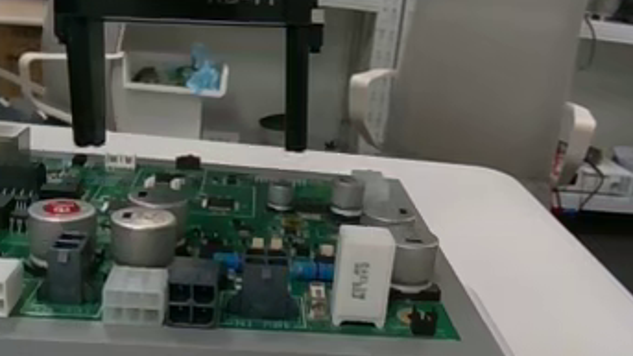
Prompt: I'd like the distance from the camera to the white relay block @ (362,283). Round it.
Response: 7 inches.

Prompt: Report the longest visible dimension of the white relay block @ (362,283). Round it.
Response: 1 inch.

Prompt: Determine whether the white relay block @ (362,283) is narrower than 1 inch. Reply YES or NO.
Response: YES.

